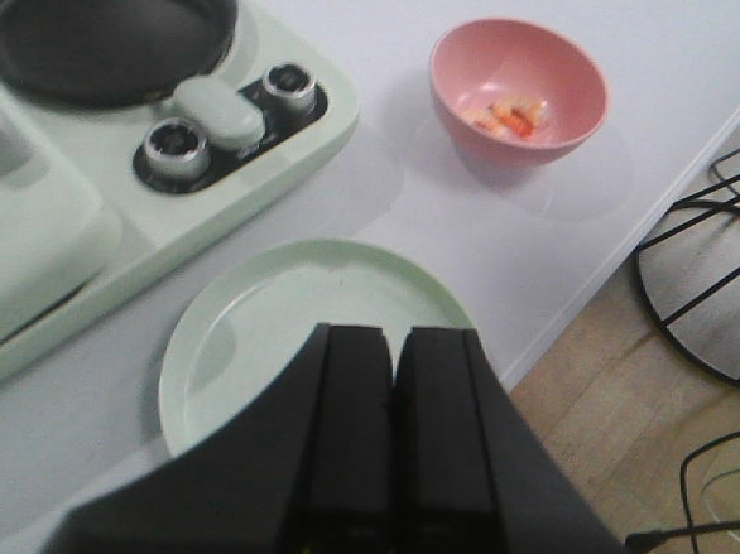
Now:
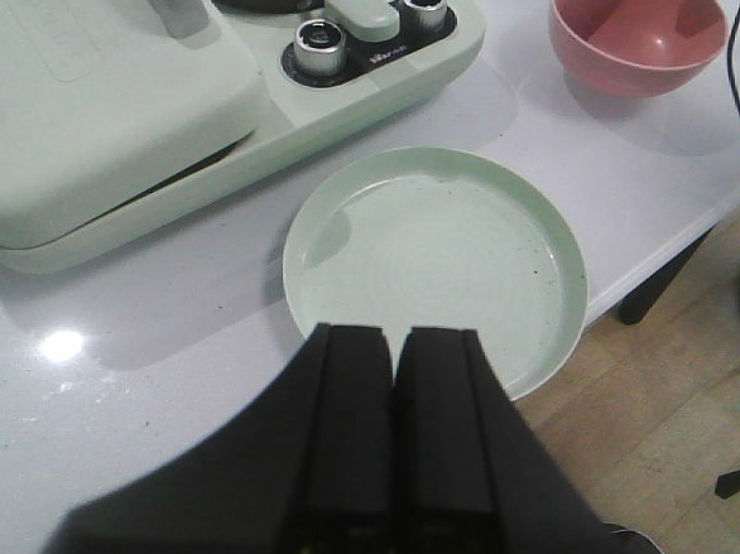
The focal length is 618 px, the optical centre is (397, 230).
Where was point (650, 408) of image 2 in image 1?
[559, 394]
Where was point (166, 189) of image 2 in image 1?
[5, 351]
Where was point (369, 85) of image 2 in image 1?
[238, 185]
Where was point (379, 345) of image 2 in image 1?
on the gripper
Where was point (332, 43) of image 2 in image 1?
[190, 147]
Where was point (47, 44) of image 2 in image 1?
out of view
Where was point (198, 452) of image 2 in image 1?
on the gripper
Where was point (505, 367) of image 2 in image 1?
hidden
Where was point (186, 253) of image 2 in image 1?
[44, 398]
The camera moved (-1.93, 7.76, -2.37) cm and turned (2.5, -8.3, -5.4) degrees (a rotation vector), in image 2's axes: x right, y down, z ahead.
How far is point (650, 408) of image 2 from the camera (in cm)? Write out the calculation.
In image 1: (559, 394)
Lens distortion: small
Without the rotation = (559, 394) rotated by (-2.5, 8.3, 5.4) degrees = (643, 452)
Parallax in y = 452 − 408 = 44 px
Pixels from centre = 452 − 230 = 222 px
Depth = (focal length × move down − pixels from centre × move ahead) ÷ parallax = (618 × 7.76 − 222 × (-2.37)) ÷ 44 = (4795.68 − (-526.14)) ÷ 44 = 5321.82 ÷ 44 = 121.0 cm
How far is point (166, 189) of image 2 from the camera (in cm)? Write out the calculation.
In image 1: (5, 351)
Lens distortion: small
Without the rotation = (5, 351) rotated by (-2.5, 8.3, 5.4) degrees = (108, 338)
Parallax in y = 338 − 189 = 149 px
Pixels from centre = 338 − 230 = 108 px
Depth = (focal length × move down − pixels from centre × move ahead) ÷ parallax = (618 × 7.76 − 108 × (-2.37)) ÷ 149 = (4795.68 − (-255.96)) ÷ 149 = 5051.64 ÷ 149 = 33.9 cm
